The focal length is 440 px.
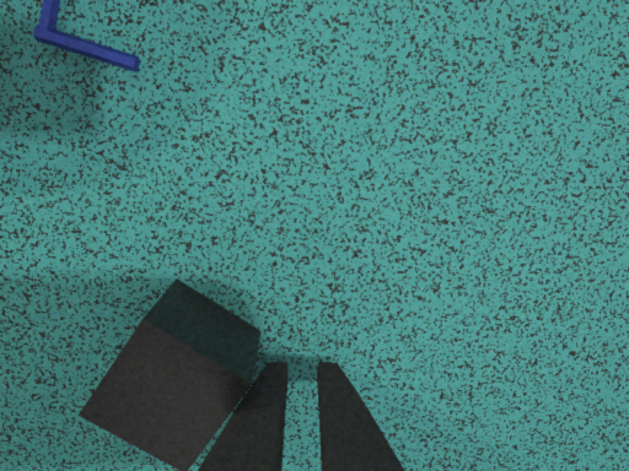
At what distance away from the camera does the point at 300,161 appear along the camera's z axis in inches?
5.29

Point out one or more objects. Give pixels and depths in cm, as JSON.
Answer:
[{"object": "cube", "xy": [176, 377], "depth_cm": 11.3}]

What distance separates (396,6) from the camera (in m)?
0.13

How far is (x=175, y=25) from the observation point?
125 mm

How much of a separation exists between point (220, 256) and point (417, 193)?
0.215 ft

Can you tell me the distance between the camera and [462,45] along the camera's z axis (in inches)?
5.09

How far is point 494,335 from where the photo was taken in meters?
0.15

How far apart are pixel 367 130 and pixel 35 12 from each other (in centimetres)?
10.0

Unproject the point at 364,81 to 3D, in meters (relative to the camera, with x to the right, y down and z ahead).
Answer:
(0.015, -0.046, 0.130)

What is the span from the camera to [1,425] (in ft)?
0.49

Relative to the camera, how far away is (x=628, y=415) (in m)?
0.16

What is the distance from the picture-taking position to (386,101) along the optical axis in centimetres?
13.2

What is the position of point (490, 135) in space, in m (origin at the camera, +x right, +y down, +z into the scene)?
(0.054, -0.031, 0.135)
